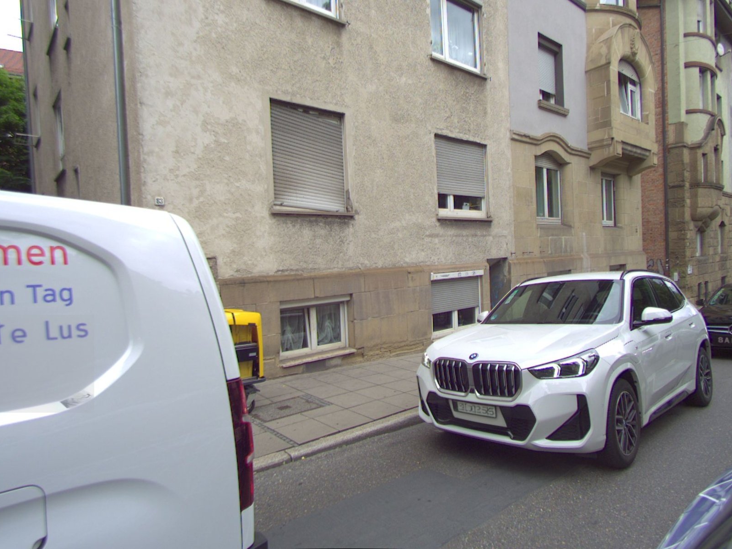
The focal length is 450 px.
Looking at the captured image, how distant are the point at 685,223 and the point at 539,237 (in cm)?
1259

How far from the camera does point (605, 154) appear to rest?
13848 millimetres

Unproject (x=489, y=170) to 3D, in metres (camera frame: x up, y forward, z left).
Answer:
(2.32, 10.64, -2.89)

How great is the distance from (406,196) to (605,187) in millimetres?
10049

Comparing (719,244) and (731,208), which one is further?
(731,208)

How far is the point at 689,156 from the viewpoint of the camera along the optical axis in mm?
20285

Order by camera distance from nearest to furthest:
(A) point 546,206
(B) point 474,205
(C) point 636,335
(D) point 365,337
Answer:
(C) point 636,335
(D) point 365,337
(B) point 474,205
(A) point 546,206

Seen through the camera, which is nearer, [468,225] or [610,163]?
[468,225]

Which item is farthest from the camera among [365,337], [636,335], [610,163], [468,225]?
[610,163]

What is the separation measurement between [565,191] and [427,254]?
6608 mm

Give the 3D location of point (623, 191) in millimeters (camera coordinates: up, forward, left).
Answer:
(2743, 16004, -8907)

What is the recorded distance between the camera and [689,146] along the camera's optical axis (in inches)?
796

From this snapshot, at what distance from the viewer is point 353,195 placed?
7891mm

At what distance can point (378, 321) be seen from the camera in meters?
8.16

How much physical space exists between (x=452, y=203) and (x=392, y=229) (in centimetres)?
413

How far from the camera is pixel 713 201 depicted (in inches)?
818

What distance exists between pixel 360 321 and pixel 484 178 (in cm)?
492

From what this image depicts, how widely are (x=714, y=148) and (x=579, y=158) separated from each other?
11863 millimetres

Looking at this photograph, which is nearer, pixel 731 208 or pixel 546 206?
pixel 546 206

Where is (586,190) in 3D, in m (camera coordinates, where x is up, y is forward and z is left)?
(2.44, 13.88, -6.63)

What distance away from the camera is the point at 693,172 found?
20.5 m

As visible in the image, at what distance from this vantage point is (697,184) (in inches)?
811

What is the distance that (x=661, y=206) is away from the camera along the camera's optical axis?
21.1 m
